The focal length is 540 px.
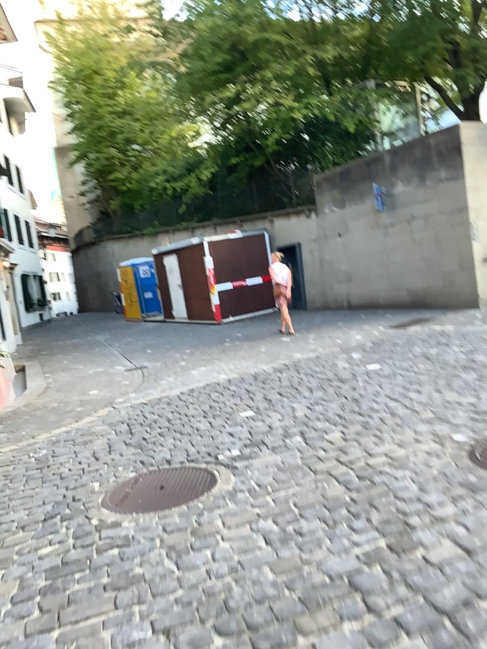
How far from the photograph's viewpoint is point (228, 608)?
6.70 ft

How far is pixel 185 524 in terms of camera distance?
2799mm

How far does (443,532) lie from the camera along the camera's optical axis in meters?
2.35

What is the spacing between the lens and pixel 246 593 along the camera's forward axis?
212 centimetres

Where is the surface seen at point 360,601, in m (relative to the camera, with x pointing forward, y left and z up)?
(1.98, -0.43, -1.05)

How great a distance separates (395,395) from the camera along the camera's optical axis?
472cm

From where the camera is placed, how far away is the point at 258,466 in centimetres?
351

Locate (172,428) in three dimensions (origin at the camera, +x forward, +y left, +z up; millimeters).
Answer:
(4758, 620, -986)

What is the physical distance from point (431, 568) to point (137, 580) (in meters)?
1.23

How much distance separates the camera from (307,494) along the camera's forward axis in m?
2.95

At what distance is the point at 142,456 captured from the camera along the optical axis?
409 cm

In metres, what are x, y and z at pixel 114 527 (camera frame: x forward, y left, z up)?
(2.90, 0.69, -1.13)

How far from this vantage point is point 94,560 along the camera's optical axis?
2.58 meters

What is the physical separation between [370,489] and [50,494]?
2.11 metres

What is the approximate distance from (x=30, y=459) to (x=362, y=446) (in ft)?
8.99
